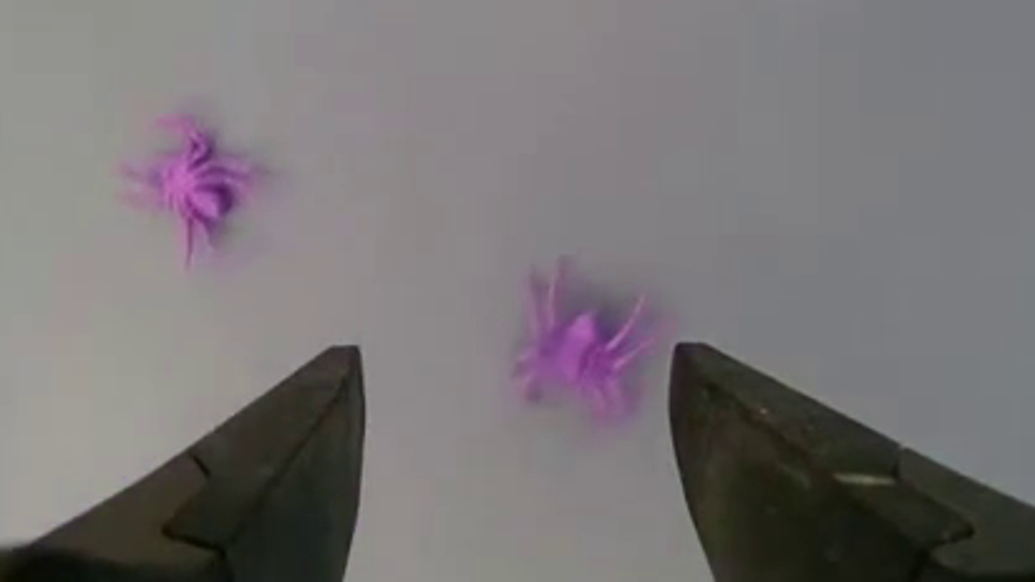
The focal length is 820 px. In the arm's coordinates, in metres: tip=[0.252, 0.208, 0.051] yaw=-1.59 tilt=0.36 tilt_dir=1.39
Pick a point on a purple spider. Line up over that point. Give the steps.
Purple spider: at (575, 359)
Going straight down, the gripper lands at: (605, 266)
Offset right in the picture ~ -0.005 m
Offset up in the picture ~ -0.020 m
Picture right, in the arm's axes = (cos(yaw), sin(yaw)) = (cos(-1.59), sin(-1.59)) = (-0.019, -1.000)
Picture up, in the arm's axes = (-sin(yaw), cos(yaw)) = (1.000, -0.019)
Move = offset right * picture right + offset up * picture up = -0.005 * (-0.019, -1.000) + (-0.020) * (1.000, -0.019) = (-0.020, 0.005) m
New position = tip + move = (0.252, 0.208) + (-0.020, 0.005) = (0.232, 0.213) m
Length of the move = sqrt((-0.020)**2 + 0.005**2) = 0.021 m
Lined up before the move (within 0.02 m)? 0.021 >= 0.02, so no
